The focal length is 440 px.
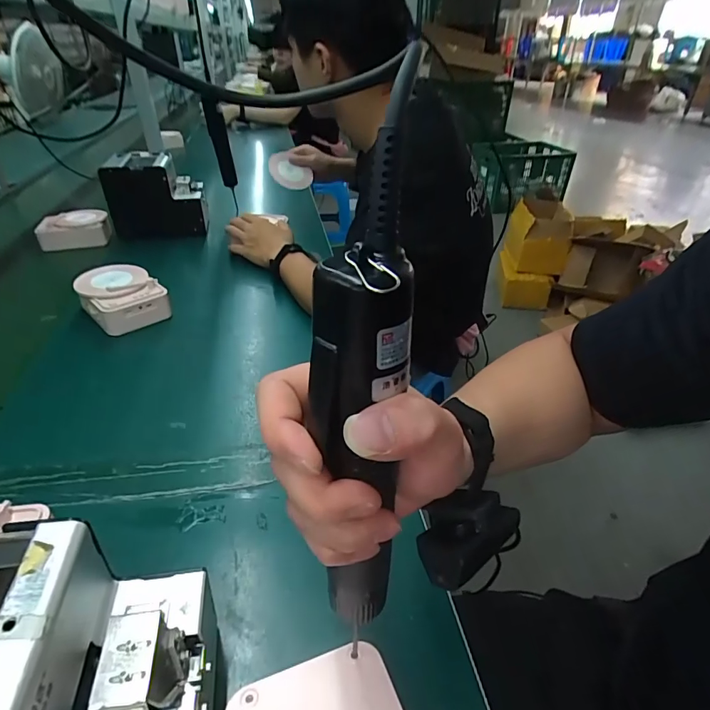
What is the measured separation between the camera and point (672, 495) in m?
1.225

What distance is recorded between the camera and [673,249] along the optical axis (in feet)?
5.838

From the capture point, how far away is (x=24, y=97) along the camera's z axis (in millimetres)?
2039

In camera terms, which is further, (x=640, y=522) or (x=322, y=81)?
(x=640, y=522)

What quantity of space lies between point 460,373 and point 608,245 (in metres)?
1.434

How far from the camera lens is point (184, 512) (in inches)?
16.06

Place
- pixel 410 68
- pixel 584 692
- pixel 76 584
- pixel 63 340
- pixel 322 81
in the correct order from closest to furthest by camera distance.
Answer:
1. pixel 410 68
2. pixel 76 584
3. pixel 584 692
4. pixel 63 340
5. pixel 322 81

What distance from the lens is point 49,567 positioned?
0.710ft

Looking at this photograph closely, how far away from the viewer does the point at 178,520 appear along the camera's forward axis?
1.319 feet

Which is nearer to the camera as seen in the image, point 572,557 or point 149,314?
point 149,314

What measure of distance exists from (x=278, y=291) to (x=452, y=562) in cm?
58.3

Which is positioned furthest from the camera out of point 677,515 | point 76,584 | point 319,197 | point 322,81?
point 319,197

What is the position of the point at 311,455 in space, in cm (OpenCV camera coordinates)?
(-1.7, 4.0, 17.4)

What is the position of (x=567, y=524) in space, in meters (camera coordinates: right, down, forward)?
(0.606, 0.482, 1.256)

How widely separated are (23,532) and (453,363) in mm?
893

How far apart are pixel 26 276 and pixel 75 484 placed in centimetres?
68.3

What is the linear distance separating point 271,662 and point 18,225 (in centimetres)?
129.3

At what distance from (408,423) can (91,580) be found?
0.239 metres

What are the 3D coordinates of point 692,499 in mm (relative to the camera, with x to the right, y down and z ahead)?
(925, 396, 1208)

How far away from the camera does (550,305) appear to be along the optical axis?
2.190 m

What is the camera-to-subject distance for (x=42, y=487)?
421 millimetres

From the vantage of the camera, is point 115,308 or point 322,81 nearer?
point 115,308

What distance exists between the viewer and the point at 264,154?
1.320 m
